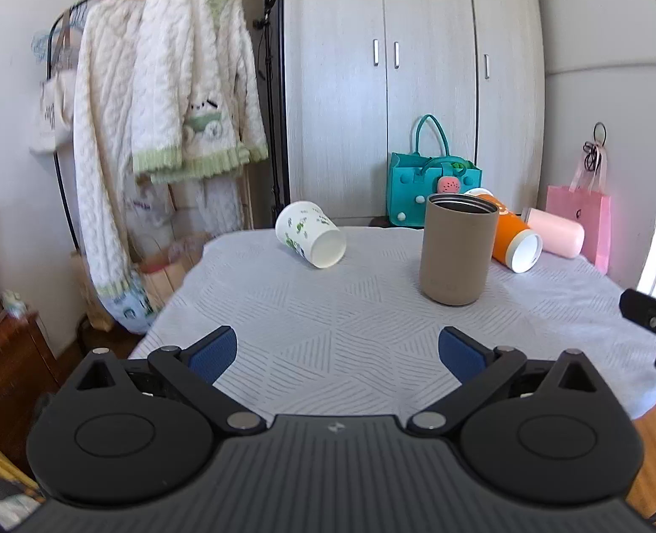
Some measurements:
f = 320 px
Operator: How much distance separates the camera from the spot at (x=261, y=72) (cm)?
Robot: 113.6 cm
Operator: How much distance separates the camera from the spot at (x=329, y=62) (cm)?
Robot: 89.8 cm
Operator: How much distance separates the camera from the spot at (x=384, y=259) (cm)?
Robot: 41.4 cm
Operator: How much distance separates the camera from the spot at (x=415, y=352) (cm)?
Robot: 25.4 cm
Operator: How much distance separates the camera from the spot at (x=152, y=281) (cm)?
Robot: 93.2 cm
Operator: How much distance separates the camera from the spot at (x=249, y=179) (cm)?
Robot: 119.7 cm
